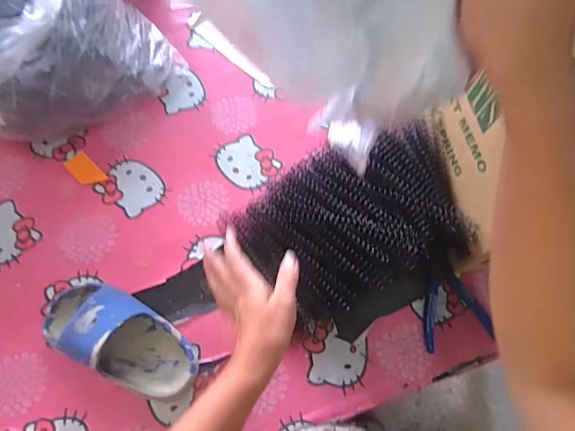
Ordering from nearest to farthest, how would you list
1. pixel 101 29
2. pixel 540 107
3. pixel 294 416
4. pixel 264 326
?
pixel 540 107 → pixel 264 326 → pixel 294 416 → pixel 101 29

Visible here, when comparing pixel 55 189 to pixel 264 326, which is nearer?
pixel 264 326

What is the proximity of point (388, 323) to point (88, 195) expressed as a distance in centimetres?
41.1

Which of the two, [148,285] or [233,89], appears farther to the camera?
[233,89]

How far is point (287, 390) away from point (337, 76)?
35.1 centimetres

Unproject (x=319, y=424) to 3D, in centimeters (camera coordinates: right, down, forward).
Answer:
(3.4, 22.4, 45.3)

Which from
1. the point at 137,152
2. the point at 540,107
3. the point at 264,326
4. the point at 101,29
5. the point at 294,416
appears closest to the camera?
the point at 540,107

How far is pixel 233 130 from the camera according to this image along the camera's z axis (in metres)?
0.60

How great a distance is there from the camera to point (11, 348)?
47.7cm

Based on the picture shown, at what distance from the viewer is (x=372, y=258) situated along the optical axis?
17.83 inches

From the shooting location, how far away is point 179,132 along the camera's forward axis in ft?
1.95

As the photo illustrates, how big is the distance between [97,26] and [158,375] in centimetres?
42.1

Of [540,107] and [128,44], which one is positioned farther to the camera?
[128,44]

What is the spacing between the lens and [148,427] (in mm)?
453

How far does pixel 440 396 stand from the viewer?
125.9 centimetres

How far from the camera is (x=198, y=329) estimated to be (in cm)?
49.2

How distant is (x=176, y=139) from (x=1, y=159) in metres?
0.23

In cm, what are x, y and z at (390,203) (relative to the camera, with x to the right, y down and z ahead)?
(11.4, -1.3, 46.7)

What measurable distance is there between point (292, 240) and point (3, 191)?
380 mm

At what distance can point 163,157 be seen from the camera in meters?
0.58

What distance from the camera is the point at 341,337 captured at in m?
0.49

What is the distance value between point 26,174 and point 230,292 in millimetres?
340

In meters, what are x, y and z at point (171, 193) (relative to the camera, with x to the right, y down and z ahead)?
(-0.153, -0.029, 0.556)
